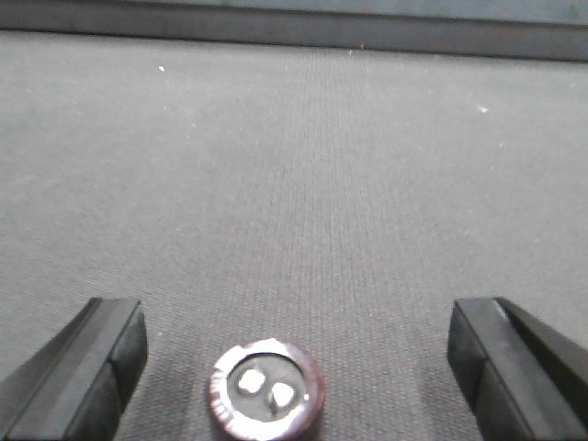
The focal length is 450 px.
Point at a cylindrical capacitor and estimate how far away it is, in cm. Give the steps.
Pixel: (266, 394)
Opposite edges: (209, 390), (324, 390)
Size in pixels = 324 − 209 = 115 px
Actual size ≈ 2.7 cm
Depth = focal length × actual size ÷ size in pixels = 450 × 2.7 ÷ 115 = 10.6 cm
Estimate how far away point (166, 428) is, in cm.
13.7
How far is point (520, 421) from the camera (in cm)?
7.0
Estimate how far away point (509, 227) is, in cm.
24.2
